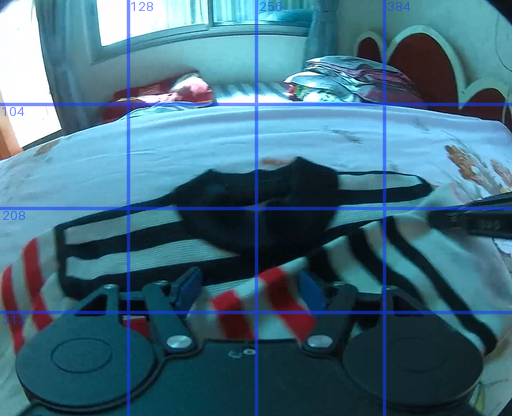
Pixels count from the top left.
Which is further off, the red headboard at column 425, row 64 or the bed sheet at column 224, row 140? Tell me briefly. The red headboard is farther.
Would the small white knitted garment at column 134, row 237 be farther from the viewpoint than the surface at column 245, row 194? no
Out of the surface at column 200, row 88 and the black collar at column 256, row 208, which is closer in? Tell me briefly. Pretty sure it's the black collar at column 256, row 208.
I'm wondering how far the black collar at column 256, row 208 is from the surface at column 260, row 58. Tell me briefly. Approximately 1690 millimeters.
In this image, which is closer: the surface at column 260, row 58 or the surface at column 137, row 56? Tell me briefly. The surface at column 137, row 56 is closest.
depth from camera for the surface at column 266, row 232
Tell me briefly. 182 millimeters from the camera.
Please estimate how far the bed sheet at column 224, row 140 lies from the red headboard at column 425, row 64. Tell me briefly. Approximately 1431 millimeters.
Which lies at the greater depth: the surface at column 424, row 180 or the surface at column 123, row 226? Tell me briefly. The surface at column 424, row 180 is more distant.
